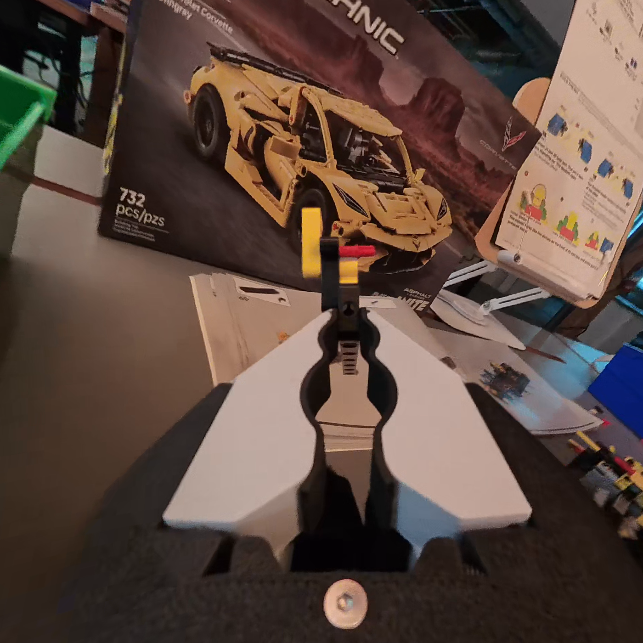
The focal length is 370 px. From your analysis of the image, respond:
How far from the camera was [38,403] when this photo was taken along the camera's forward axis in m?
0.183

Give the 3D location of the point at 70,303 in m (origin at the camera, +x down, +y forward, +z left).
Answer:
(-0.009, 0.247, 0.153)

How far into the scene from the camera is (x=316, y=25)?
0.964 feet

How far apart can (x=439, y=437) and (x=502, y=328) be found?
0.706m

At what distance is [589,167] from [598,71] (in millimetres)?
121

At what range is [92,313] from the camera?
24.9 cm

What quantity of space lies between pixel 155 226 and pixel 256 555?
0.327 m

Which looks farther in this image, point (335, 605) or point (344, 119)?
point (344, 119)

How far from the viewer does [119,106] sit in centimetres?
28.8

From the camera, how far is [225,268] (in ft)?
1.241

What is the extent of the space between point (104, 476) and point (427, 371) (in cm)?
15.1

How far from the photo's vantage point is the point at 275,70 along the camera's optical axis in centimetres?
30.2

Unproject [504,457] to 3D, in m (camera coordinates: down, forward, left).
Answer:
(0.028, 0.070, -0.038)

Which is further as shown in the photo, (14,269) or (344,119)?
(344,119)

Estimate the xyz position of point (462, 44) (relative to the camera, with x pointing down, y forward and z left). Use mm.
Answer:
(-3461, 4784, -1822)

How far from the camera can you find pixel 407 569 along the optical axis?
7.19 inches

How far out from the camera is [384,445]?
0.246 ft

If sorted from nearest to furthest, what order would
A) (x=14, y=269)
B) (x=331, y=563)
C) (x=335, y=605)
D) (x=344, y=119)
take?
(x=335, y=605), (x=331, y=563), (x=14, y=269), (x=344, y=119)

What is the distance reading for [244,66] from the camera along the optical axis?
0.295m

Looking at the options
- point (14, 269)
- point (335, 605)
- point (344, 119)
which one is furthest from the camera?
point (344, 119)

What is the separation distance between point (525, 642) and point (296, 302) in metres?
0.349

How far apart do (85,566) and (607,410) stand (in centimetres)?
76.4
